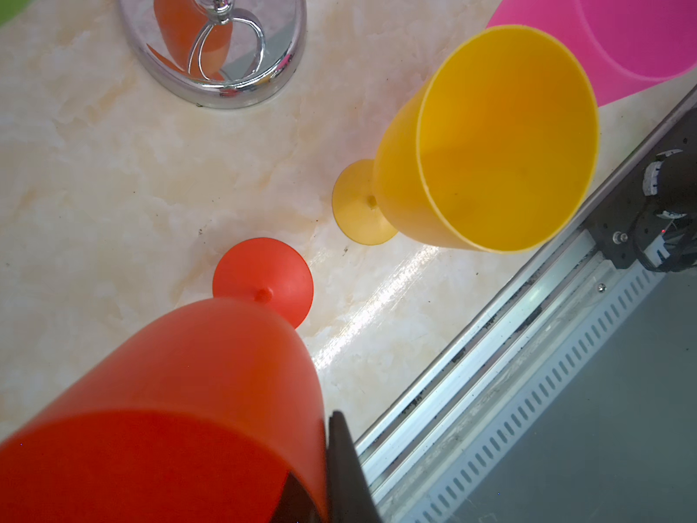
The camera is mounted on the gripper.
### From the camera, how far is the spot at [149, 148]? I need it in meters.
about 0.227 m

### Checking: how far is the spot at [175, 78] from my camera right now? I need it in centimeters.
about 21.4 cm

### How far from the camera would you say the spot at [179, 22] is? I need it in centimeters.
about 21.2 cm

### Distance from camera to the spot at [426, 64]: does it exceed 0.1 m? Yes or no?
yes

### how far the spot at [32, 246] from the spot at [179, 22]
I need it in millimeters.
about 199 mm

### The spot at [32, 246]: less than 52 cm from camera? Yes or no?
yes

